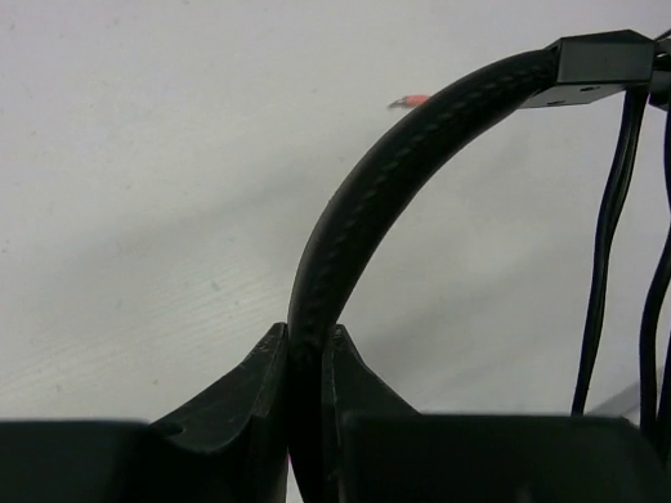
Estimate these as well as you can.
How far is the curved headband @ [392, 176] from where the picture was taken?
a) 112mm
b) 228mm
c) 467mm
d) 955mm
Answer:
a
Pixel [484, 19] and pixel [196, 390]: which of them is farther from the lens?
a) pixel [196, 390]
b) pixel [484, 19]
Answer:
b
How much more depth does pixel [170, 315] have than pixel [623, 67]?
a) 126mm
b) 235mm
Answer:
b
